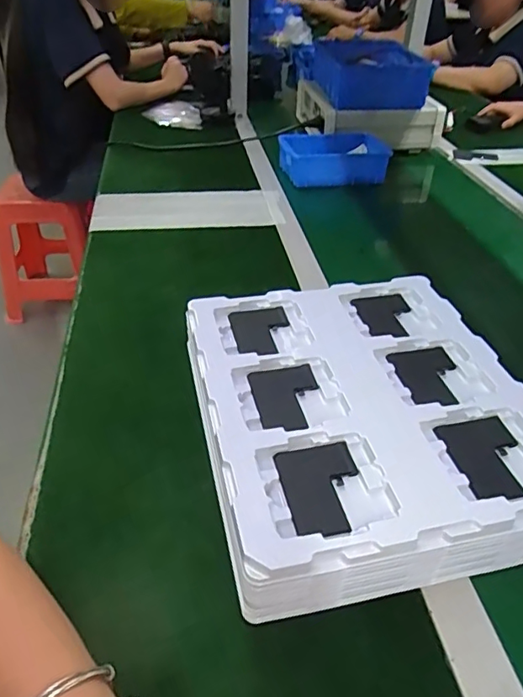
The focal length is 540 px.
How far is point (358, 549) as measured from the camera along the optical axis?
35.8 cm

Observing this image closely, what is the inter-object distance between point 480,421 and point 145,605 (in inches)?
12.06

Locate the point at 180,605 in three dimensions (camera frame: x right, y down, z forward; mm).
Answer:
(-58, 184, 387)

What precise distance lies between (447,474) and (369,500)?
67 millimetres

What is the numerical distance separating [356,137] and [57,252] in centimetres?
160.3

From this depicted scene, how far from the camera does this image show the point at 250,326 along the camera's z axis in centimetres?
57.7

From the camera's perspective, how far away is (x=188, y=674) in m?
0.349

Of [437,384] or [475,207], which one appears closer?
[437,384]

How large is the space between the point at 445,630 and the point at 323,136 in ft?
3.244

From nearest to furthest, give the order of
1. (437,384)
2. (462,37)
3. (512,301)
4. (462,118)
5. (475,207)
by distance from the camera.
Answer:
(437,384), (512,301), (475,207), (462,118), (462,37)

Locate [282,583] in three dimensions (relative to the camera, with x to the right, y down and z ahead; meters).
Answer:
(0.013, 0.154, 0.353)

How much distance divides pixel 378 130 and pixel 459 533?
0.950 m

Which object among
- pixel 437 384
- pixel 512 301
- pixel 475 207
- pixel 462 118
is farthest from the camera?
pixel 462 118

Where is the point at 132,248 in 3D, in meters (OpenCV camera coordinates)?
(-0.198, -0.153, 0.828)

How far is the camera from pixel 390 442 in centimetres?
43.2

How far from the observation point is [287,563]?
347 mm

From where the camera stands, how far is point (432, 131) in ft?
3.878

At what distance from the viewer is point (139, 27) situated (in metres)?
2.070

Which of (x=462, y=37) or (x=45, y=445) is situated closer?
(x=45, y=445)

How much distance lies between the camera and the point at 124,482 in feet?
1.527

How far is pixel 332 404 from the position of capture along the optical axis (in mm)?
479

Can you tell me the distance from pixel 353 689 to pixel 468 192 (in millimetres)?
1162

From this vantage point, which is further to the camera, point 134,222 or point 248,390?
point 134,222
